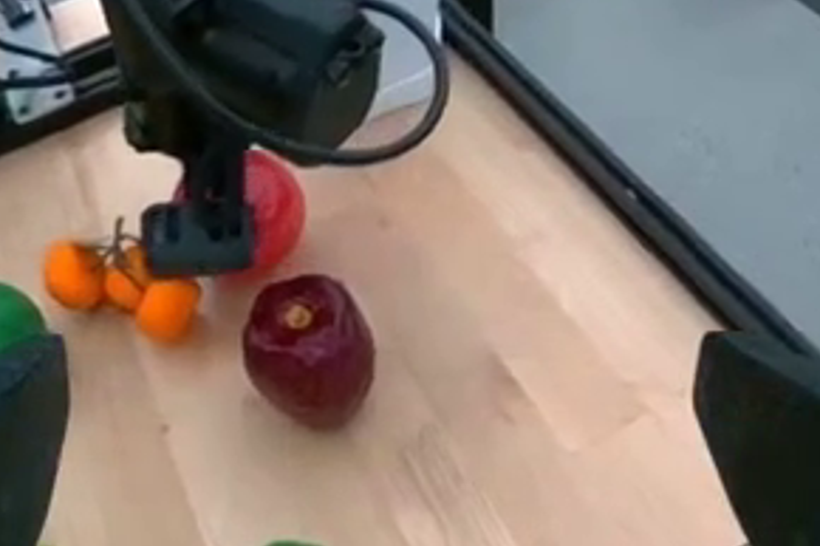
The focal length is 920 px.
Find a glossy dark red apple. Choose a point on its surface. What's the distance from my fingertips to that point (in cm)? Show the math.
Where the fingertips would meet: pixel (380, 368), depth ~ 10.9 cm
Glossy dark red apple: pixel (309, 346), depth ~ 45.1 cm
Ahead = object depth - fingertip depth = 45.1 - 10.9 = 34.2 cm
Right of the fingertips ~ -0.2 cm
Down from the fingertips ~ 4.7 cm
Distance = sqrt(ahead**2 + right**2 + down**2) = sqrt(34.2**2 + (-0.2)**2 + 4.7**2) = 34.5 cm
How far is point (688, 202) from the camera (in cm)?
161.1
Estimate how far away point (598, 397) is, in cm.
48.2
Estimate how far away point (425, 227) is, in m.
0.585
